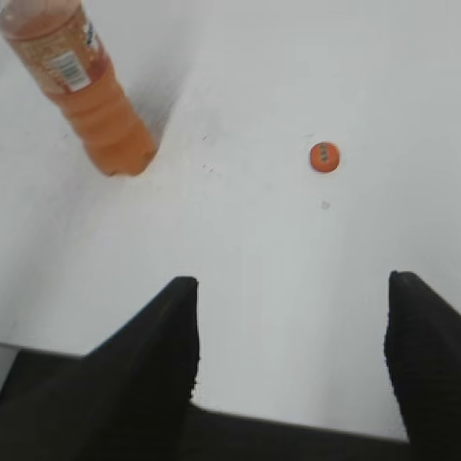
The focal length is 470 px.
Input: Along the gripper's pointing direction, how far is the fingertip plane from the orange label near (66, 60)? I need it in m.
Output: 0.278
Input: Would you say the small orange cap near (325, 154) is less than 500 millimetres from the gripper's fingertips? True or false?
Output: true
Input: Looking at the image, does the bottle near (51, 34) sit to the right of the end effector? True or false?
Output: false
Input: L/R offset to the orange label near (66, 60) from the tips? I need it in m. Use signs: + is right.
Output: -0.165
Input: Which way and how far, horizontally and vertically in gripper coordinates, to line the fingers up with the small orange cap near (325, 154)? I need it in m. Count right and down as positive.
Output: (0.037, 0.064)
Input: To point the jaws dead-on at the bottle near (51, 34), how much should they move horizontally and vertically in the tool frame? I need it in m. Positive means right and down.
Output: (-0.166, -0.049)
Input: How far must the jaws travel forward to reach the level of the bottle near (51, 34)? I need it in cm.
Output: 26.4
